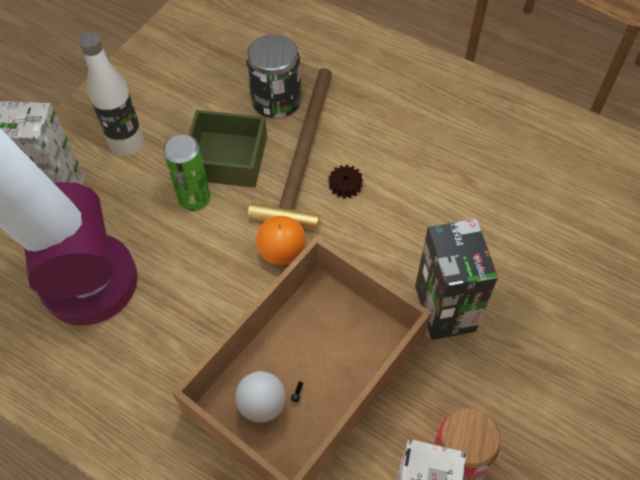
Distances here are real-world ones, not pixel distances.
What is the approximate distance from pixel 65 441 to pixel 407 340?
479mm

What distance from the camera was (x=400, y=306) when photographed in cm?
103.5

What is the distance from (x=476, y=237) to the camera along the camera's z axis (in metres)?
0.959

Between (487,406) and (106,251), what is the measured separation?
55.9 cm

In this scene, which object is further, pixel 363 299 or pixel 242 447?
pixel 363 299

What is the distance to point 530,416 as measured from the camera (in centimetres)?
100.3

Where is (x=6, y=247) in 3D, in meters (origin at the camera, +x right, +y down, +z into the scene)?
(-0.490, 0.012, 1.152)

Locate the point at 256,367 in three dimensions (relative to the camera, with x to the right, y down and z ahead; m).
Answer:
(-0.090, 0.180, 1.041)

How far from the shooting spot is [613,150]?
124.2cm

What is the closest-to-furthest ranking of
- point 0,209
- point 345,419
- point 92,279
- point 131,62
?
point 0,209 → point 345,419 → point 92,279 → point 131,62

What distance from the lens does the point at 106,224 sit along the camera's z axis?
3.848ft

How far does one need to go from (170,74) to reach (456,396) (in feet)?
2.511

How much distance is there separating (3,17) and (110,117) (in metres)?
1.459

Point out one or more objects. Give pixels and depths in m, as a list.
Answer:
- can (187,172): 1.094 m

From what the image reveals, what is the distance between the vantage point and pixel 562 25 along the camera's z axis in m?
2.307

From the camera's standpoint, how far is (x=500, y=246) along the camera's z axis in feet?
3.757

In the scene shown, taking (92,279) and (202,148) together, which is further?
(202,148)

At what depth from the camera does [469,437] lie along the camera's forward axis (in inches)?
34.54
